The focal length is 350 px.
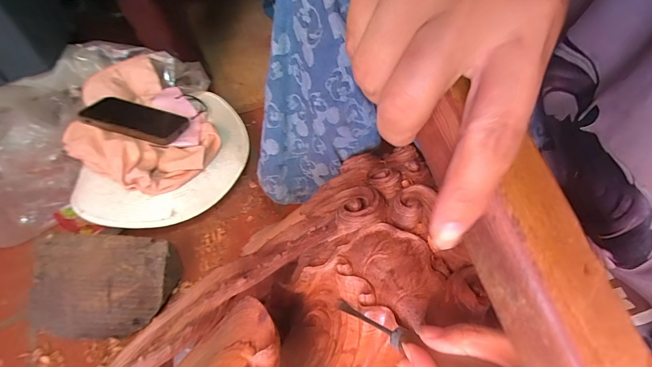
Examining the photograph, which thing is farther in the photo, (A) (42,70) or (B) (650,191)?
(A) (42,70)

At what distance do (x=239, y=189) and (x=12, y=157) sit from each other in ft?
1.154

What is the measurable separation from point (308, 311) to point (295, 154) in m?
0.209

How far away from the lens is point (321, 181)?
1.556ft

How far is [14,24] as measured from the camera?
568 millimetres

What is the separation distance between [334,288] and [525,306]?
0.204 metres

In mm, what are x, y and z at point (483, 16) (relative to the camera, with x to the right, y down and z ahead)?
(49, -51, 107)

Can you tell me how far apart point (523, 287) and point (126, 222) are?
20.92 inches

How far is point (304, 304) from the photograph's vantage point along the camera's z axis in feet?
1.075

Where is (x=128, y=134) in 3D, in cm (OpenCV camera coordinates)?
(-31.0, -7.7, 54.7)

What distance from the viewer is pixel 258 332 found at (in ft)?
0.898

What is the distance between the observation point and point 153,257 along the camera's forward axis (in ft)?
1.627

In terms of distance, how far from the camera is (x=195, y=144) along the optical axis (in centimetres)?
57.7

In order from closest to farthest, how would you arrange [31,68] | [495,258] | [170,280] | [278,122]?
1. [495,258]
2. [278,122]
3. [170,280]
4. [31,68]

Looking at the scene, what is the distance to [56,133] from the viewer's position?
55.8cm

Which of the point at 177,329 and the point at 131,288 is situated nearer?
the point at 177,329

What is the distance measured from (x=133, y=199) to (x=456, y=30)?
54.0 cm

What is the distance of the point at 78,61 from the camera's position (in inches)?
25.72

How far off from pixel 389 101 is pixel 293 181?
358 millimetres

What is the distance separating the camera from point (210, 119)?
63.7 cm

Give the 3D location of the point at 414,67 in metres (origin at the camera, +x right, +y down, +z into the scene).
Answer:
(0.031, -0.040, 0.120)

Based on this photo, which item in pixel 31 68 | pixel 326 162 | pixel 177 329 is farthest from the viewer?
pixel 31 68
